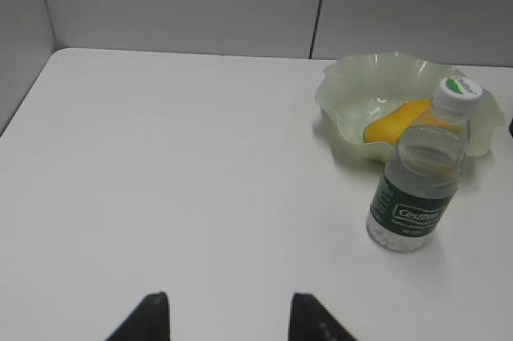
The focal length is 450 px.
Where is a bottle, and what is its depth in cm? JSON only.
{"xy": [417, 186], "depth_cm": 38.5}
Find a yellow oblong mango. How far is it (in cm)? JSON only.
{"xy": [387, 129], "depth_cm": 51.3}
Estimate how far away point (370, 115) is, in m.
0.61
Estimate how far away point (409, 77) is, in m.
0.61
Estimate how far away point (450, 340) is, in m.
0.38
